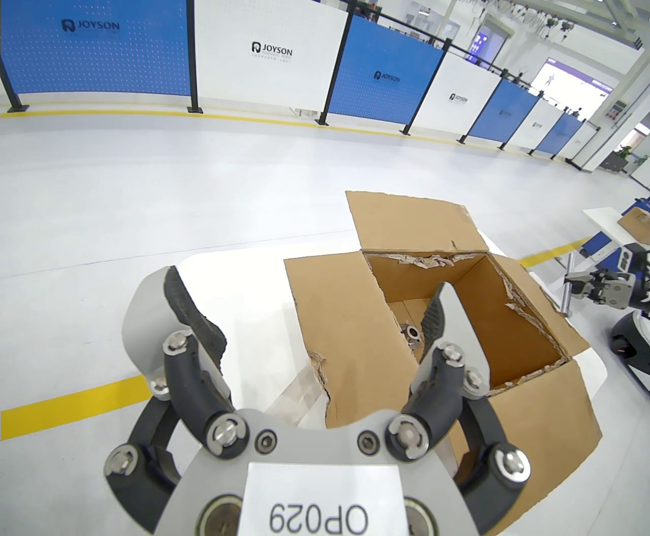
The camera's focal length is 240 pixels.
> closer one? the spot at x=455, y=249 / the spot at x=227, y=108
the spot at x=455, y=249
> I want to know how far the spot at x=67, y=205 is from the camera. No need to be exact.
1.3 m
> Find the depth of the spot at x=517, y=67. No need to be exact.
3.5 m
